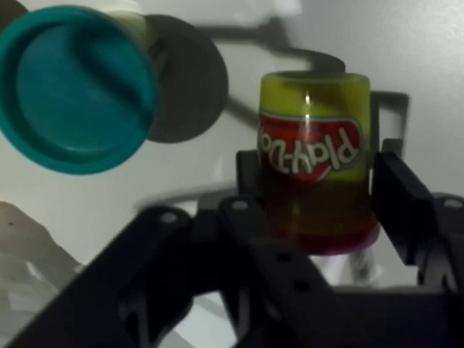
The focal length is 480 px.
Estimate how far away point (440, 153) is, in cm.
19.3
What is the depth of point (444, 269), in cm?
10.1
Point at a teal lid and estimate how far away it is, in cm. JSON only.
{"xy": [71, 76], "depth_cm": 14.4}
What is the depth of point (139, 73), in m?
0.138
